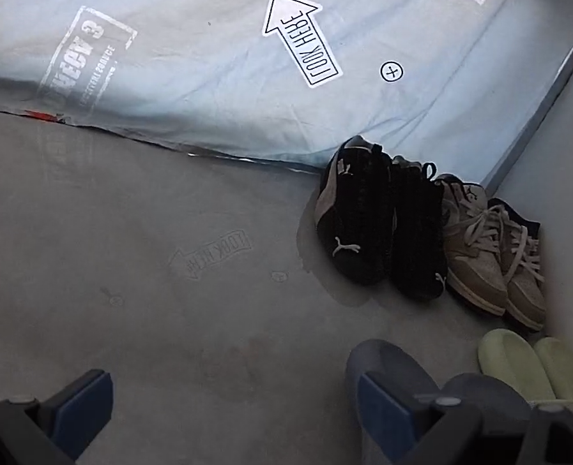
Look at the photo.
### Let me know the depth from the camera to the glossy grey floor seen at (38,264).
Maybe 35.0 cm.

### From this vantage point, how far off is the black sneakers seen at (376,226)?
About 54.6 cm.

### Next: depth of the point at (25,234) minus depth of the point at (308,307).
About -8.5 cm.

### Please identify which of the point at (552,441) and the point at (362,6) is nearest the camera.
The point at (552,441) is the nearer one.

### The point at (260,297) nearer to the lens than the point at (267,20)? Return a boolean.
true

